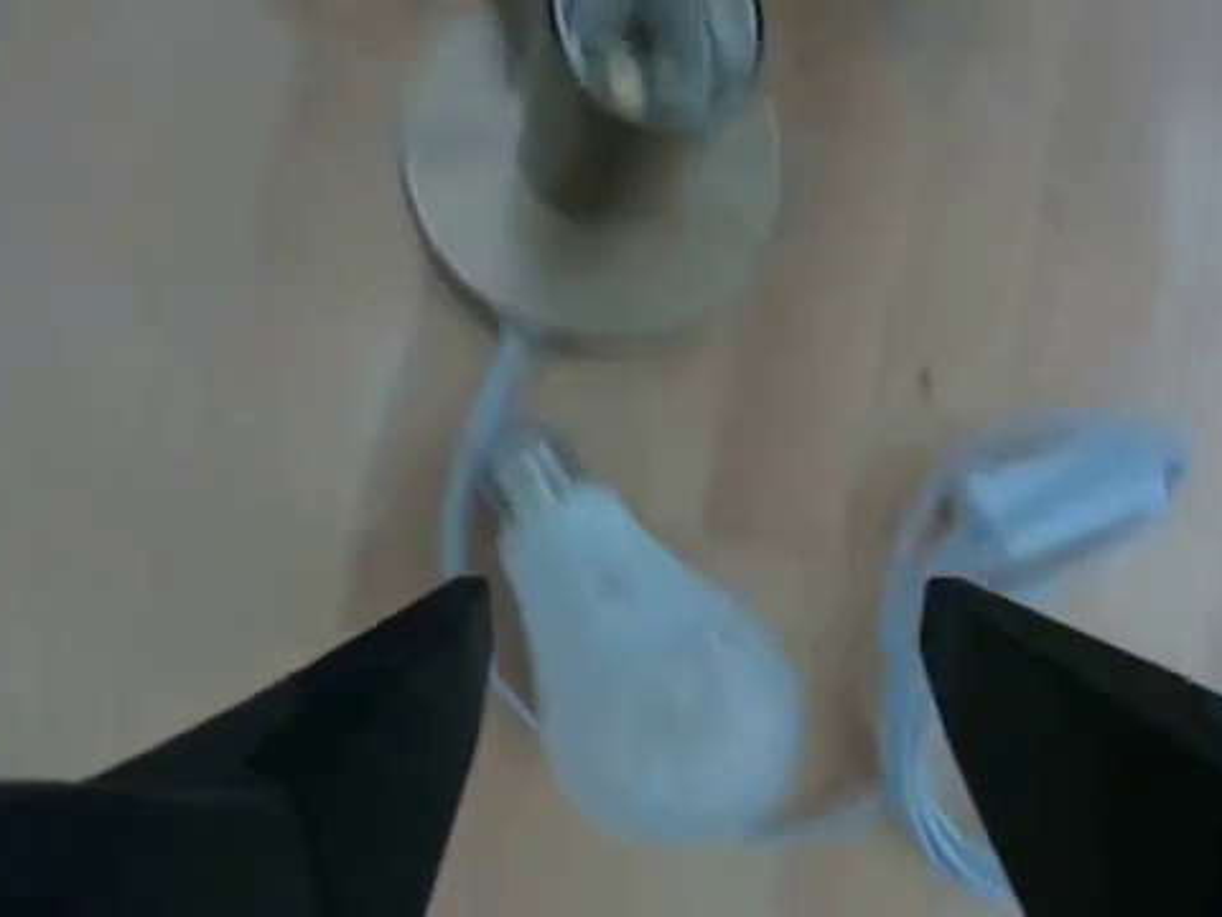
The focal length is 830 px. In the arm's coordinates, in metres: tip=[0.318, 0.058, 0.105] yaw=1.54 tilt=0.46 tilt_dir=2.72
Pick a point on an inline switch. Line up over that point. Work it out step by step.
Inline switch: at (1070, 485)
Going straight down, the gripper lands at: (599, 563)
Offset right in the picture ≈ 0.139 m
Offset up in the picture ≈ 0.020 m
Picture right, in the arm's axes = (cos(yaw), sin(yaw)) = (cos(1.54), sin(1.54)) = (0.031, 1.000)
Picture up, in the arm's axes = (-sin(yaw), cos(yaw)) = (-1.000, 0.031)
Move = offset right × picture right + offset up × picture up = 0.139 × (0.031, 1.000) + 0.020 × (-1.000, 0.031) = (-0.016, 0.140) m
New position = tip + move = (0.318, 0.058) + (-0.016, 0.140) = (0.302, 0.198) m
Distance to move = √((-0.016)² + 0.140²) = 0.141 m
Already lined up (within 0.02 m)? 0.141 ≥ 0.02, so no
